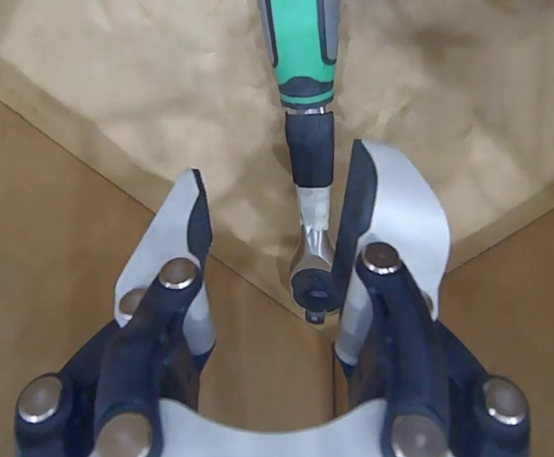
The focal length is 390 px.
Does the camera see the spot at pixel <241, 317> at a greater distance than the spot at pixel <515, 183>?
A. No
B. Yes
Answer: B. Yes
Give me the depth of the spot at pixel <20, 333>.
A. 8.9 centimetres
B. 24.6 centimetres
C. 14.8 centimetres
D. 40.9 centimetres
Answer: C. 14.8 centimetres
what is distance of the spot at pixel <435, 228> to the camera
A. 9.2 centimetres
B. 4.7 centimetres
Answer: A. 9.2 centimetres
